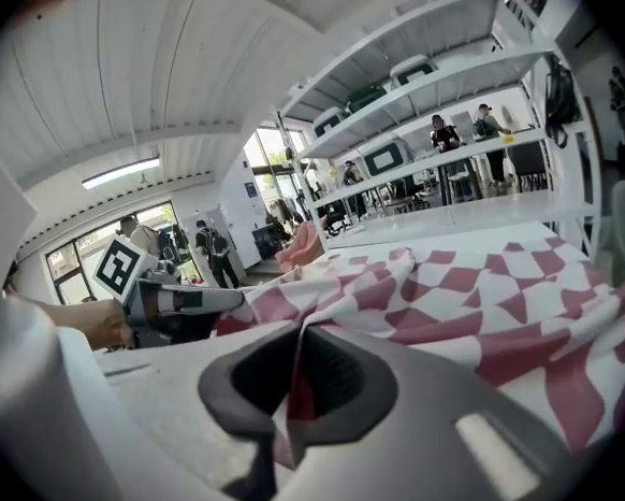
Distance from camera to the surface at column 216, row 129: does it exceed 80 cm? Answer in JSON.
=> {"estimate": true}
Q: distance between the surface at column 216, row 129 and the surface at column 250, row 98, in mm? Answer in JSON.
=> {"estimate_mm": 755}
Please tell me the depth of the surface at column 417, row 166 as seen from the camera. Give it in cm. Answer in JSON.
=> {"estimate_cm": 74.7}
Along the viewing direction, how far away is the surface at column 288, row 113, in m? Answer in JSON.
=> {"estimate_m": 1.142}
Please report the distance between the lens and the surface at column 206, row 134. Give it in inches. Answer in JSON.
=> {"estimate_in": 75.1}
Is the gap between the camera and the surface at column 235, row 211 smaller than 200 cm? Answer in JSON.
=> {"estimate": false}
